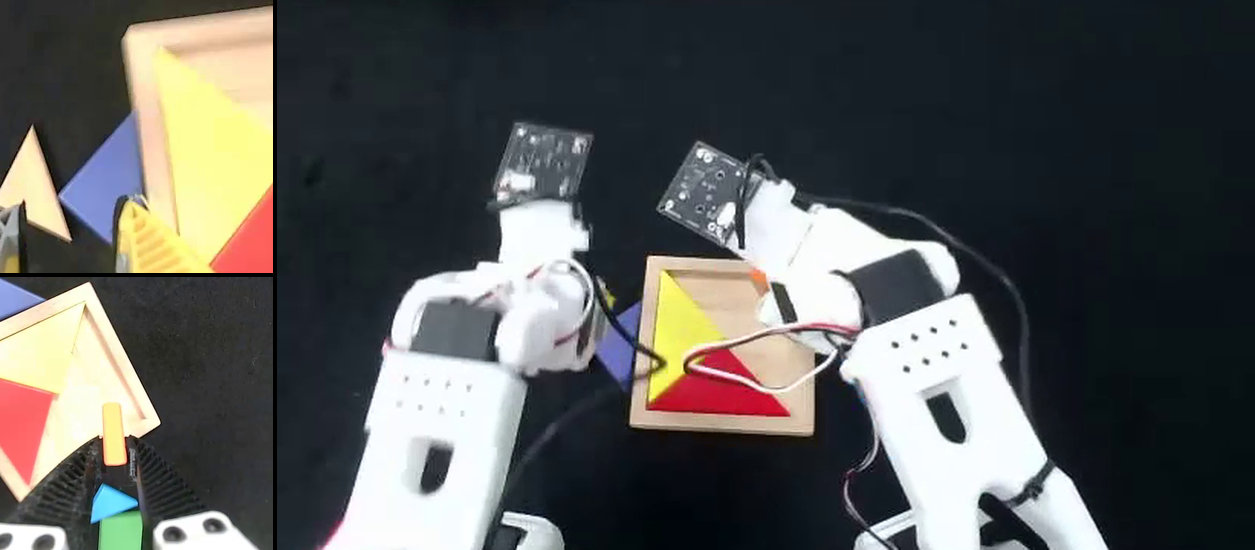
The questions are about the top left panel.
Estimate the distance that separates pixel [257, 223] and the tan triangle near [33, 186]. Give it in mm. 89 mm
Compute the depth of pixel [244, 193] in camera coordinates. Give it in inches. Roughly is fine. 8 in
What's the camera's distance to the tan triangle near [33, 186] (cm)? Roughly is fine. 19 cm
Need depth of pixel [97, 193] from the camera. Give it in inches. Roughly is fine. 8 in
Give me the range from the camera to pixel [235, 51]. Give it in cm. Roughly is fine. 21 cm
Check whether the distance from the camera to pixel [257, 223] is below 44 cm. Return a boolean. true
